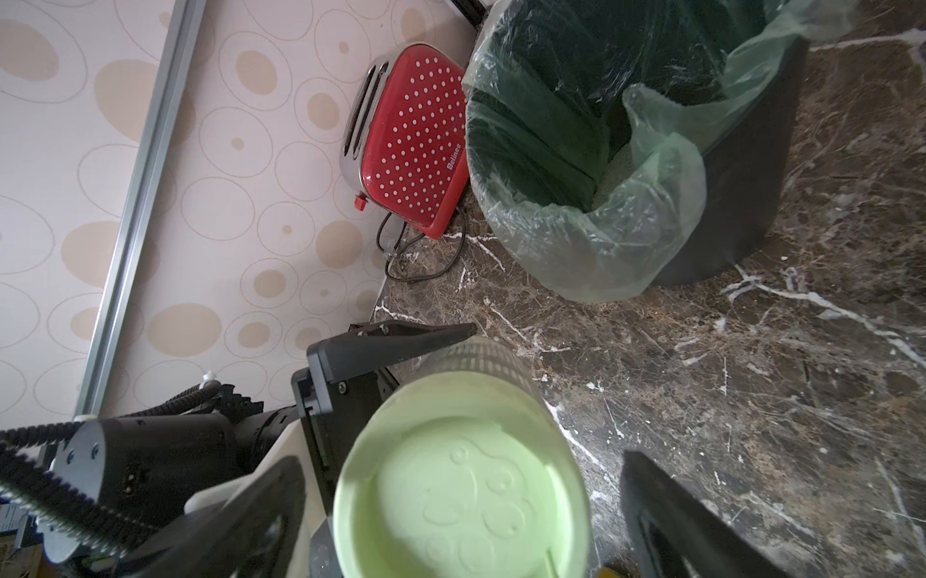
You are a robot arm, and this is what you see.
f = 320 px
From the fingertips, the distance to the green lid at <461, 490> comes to 0.005 m.
